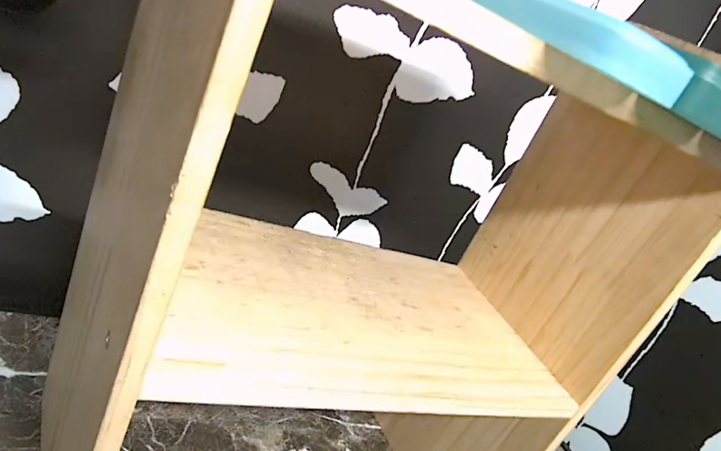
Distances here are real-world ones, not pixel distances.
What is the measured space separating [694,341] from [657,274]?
462mm

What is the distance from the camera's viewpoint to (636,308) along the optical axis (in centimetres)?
46.7

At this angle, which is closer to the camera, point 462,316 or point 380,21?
point 462,316

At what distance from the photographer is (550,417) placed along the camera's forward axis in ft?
1.56

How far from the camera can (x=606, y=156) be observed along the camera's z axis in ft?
1.69

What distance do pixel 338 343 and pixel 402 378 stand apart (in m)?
0.05

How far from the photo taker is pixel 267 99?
61.4 cm

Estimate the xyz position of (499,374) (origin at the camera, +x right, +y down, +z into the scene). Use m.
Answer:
(0.111, 0.116, 0.467)

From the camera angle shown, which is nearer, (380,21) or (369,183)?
(380,21)

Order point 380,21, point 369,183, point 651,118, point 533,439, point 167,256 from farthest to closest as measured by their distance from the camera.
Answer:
1. point 369,183
2. point 380,21
3. point 533,439
4. point 651,118
5. point 167,256

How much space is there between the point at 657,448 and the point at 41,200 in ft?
2.84

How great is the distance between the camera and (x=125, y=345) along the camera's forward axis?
26.4 centimetres

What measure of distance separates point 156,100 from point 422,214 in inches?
20.66

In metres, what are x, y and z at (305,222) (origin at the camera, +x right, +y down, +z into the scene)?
(-0.072, -0.001, 0.708)

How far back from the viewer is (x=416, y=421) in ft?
2.06

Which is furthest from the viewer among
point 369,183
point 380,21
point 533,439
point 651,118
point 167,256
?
point 369,183

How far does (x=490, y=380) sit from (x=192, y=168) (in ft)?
1.01

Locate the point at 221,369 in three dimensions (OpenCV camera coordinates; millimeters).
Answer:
(-81, 78, 316)

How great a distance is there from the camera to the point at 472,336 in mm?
506

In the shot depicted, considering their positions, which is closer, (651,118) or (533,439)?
(651,118)

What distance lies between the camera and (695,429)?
0.80 metres

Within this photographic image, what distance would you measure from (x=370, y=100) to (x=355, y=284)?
25.3cm

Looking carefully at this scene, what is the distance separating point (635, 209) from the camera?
1.585ft
